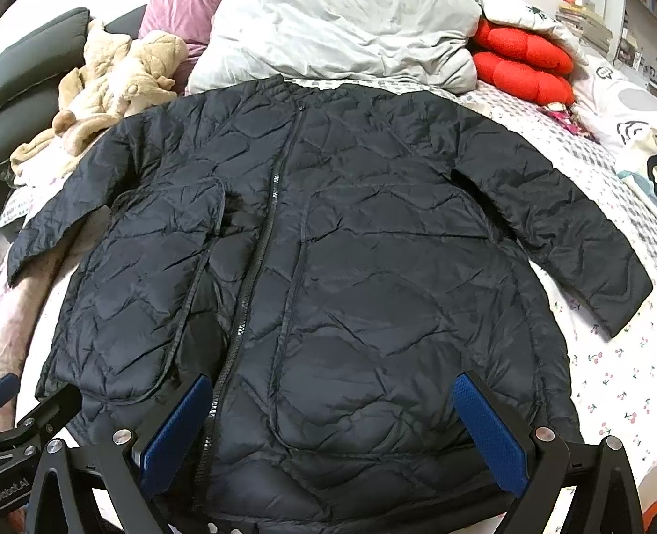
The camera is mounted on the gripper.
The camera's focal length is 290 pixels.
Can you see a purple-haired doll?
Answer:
nope
What depth would a depth sensor at the camera report for the surface at [447, 179]? A rough figure will do.
Answer:
36 centimeters
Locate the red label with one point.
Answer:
This image doesn't seem to have a red label in it.
Do you have the black quilted jacket in sight?
Answer:
yep
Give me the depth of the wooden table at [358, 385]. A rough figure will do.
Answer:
I can't tell, because I don't see any wooden table.
Along the viewing direction, how far away is the surface at [429, 191]? A rough figure will do.
Answer:
35 centimeters
